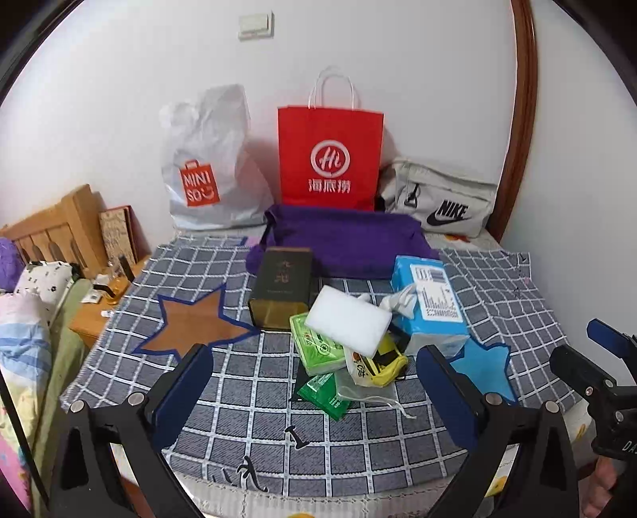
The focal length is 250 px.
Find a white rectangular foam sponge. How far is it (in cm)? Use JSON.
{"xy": [352, 322], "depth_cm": 23.9}
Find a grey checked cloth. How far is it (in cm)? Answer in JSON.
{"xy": [244, 436], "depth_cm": 22.0}
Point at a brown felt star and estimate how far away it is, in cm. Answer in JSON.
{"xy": [200, 320], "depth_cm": 33.8}
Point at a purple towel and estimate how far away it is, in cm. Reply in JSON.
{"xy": [350, 243], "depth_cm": 50.6}
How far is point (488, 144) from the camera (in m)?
0.534
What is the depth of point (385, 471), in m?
0.190
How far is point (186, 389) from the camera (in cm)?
7.8
